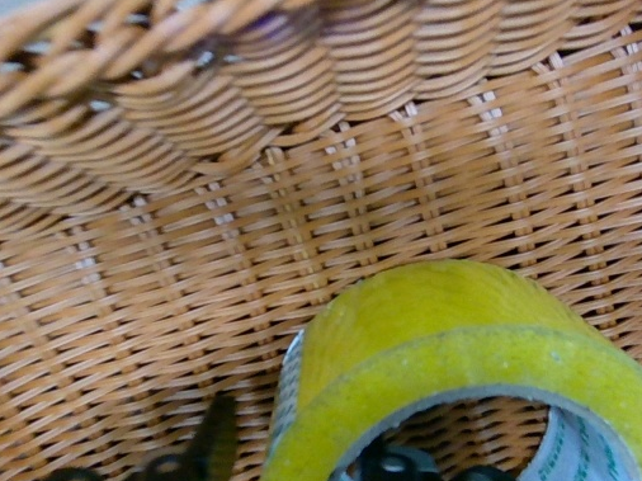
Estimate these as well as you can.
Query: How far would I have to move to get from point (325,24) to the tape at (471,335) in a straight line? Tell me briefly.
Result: From point (325,24) to the tape at (471,335) it is 2.8 in.
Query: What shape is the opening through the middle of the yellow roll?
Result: The opening is round.
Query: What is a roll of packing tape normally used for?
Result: It is normally used for sealing boxes and packages.
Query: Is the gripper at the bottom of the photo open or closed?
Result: It looks open.
